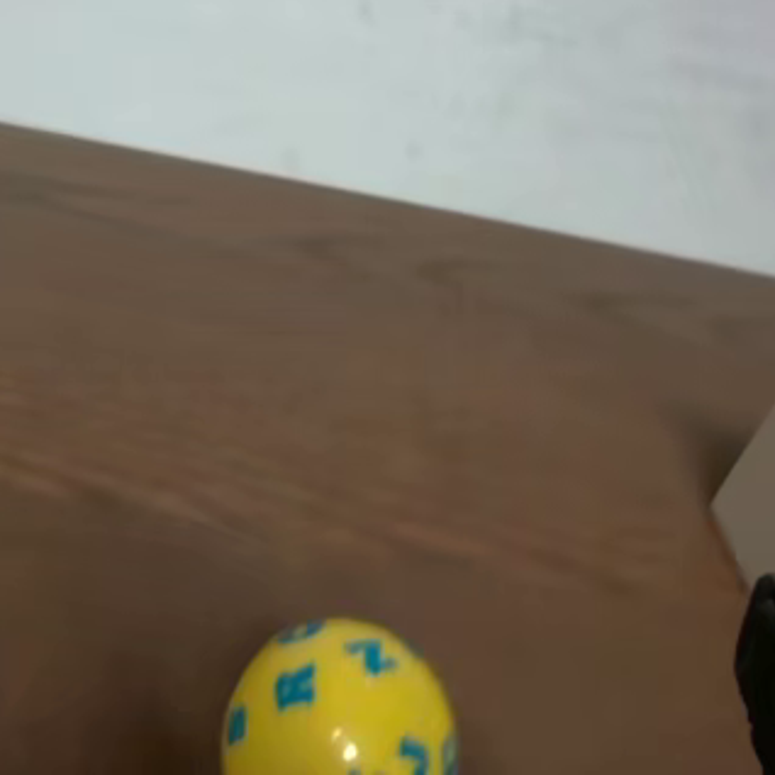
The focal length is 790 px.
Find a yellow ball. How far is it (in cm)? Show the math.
Position in the image: (337, 710)
Edges: (232, 697), (444, 697)
Size in the image = 444 - 232 = 212 px
Actual size ≈ 6.0 cm
Depth = focal length × actual size / size in the image = 790 × 6.0 / 212 = 22.4 cm
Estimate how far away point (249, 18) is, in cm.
53.4
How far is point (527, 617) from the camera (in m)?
0.316
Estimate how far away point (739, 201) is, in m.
0.592
